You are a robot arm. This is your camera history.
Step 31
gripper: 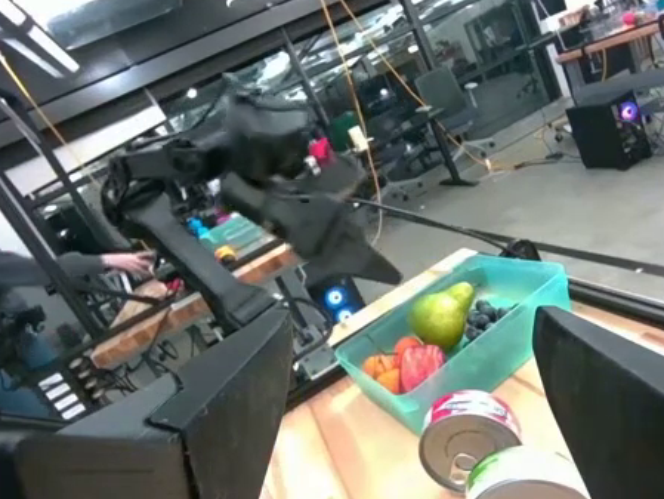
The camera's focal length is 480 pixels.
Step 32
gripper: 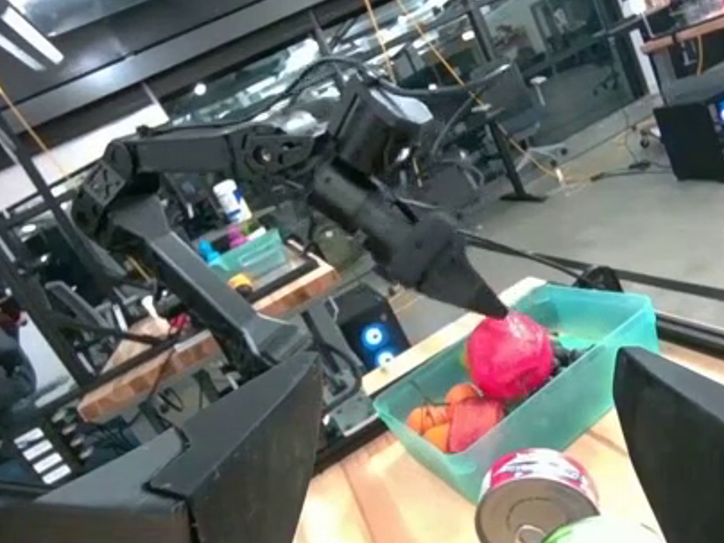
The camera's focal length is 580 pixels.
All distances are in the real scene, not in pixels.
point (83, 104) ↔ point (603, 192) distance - 4.00m.
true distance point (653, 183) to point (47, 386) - 3.49m.
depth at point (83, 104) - 4.77m.
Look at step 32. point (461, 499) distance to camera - 0.51m.
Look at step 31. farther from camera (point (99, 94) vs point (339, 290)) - Point (99, 94).
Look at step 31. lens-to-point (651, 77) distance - 2.94m.
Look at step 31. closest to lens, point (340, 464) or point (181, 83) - Point (340, 464).
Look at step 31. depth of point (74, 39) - 4.28m.
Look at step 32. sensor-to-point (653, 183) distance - 3.65m.
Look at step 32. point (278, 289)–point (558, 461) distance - 1.35m.
